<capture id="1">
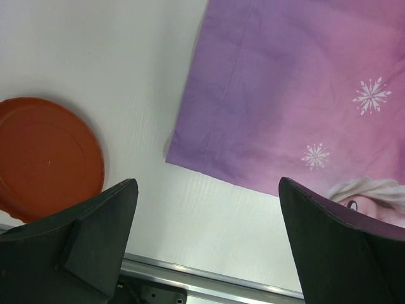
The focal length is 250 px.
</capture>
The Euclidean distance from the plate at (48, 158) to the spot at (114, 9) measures 20.9 centimeters.
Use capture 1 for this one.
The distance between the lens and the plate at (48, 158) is 32.9 centimeters.
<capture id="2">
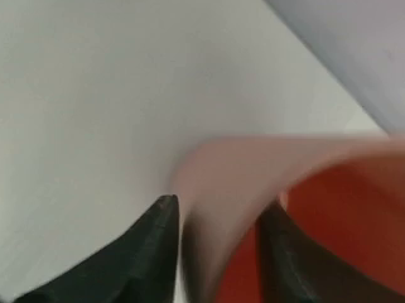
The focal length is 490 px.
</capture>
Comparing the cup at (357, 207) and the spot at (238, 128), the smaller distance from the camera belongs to the cup at (357, 207).
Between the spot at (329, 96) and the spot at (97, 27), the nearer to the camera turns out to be the spot at (97, 27).
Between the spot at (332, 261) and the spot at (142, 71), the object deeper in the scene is the spot at (142, 71).
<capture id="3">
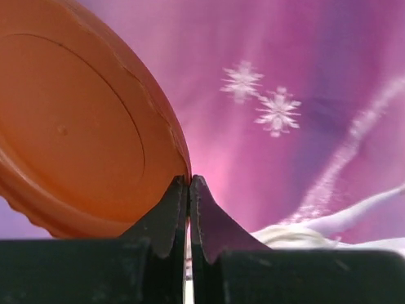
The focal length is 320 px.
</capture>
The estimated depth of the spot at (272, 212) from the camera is 34.0 centimeters.
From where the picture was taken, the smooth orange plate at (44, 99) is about 16.1 centimeters away.
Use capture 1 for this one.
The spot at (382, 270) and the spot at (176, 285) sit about 36.4 centimeters from each other.
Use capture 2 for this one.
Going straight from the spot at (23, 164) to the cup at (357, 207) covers 13.4 centimeters.
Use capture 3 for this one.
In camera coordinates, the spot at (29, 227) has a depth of 31.3 centimeters.
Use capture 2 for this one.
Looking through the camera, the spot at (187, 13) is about 22.5 centimeters away.
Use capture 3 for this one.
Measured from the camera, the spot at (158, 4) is 24.9 centimeters away.
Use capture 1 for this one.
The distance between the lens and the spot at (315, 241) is 9.8 centimeters.
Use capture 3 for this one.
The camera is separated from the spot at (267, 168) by 31.7 centimeters.
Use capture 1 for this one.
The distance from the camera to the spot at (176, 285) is 36.9 centimeters.
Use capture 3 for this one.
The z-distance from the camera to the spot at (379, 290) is 3.2 centimeters.
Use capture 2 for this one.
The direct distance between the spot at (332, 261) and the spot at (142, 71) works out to 14.7 centimeters.
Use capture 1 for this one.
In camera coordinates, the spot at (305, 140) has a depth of 30.9 centimeters.
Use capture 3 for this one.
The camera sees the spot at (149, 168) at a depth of 16.1 centimeters.
